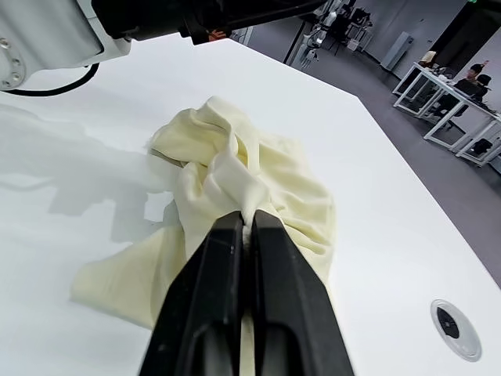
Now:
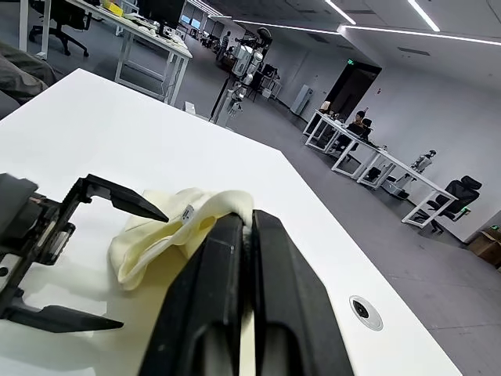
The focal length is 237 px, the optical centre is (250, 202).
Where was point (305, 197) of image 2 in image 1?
[383, 155]
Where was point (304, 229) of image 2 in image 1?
[374, 194]
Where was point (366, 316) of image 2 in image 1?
[456, 335]
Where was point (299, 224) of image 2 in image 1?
[367, 187]
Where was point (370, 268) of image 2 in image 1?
[472, 263]
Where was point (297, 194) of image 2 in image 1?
[372, 150]
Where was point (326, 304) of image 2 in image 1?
on the gripper
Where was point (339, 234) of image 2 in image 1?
[428, 209]
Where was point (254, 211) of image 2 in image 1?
on the gripper
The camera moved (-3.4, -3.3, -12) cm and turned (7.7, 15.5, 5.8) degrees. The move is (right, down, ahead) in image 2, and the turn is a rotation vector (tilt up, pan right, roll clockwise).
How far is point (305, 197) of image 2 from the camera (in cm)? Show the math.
Match in image 1: (383, 155)
Lens distortion: small
Without the rotation = (383, 155) rotated by (-7.7, -15.5, -5.8) degrees = (304, 182)
Disparity in y = 182 - 197 = -15 px
Pixels from centre = 182 - 202 = -20 px
Depth = (focal length * move down - pixels from centre * move ahead) / disparity = (237 * (-3.3) - (-20) * (-12)) / (-15) = (-782.1 - 240) / (-15) = -1022.1 / (-15) = 68.1 cm
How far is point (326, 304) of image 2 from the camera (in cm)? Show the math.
Match in image 1: it moves with the camera, so can't triangulate
Depth: about 5.9 cm
